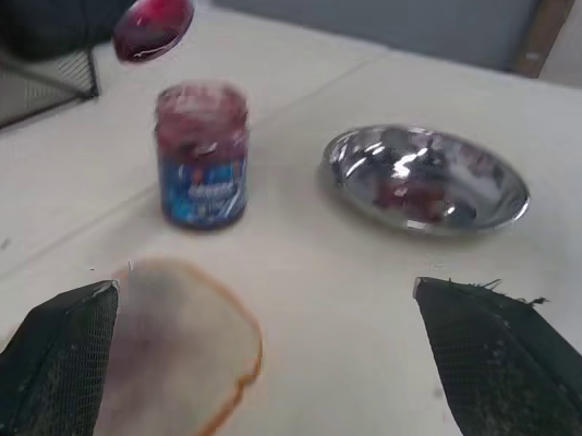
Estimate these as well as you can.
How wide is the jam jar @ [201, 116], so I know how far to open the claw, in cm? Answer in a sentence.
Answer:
Width-wise, the jam jar @ [201, 116] comes in at 5.3 centimetres.
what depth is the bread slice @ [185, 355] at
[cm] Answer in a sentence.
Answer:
The bread slice @ [185, 355] is at a depth of 19.6 centimetres.
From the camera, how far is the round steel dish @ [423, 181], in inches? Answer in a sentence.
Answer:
Relative to the camera, the round steel dish @ [423, 181] sits at a depth of 13.0 inches.
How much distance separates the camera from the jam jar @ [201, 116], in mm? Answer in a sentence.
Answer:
The jam jar @ [201, 116] sits 243 millimetres from the camera.
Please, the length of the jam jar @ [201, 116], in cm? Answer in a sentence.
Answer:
From one end to the other, the jam jar @ [201, 116] is roughly 9.0 centimetres.
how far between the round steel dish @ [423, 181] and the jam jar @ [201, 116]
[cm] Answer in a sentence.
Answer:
The distance of the round steel dish @ [423, 181] from the jam jar @ [201, 116] is about 18.8 centimetres.
